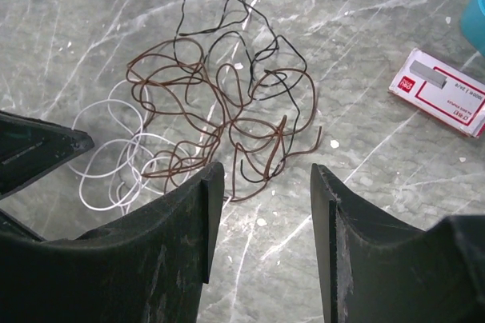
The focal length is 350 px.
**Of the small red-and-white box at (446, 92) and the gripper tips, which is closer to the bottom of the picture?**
the gripper tips

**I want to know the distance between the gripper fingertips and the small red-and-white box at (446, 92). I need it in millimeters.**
approx 171 millimetres

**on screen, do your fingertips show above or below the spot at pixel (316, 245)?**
above

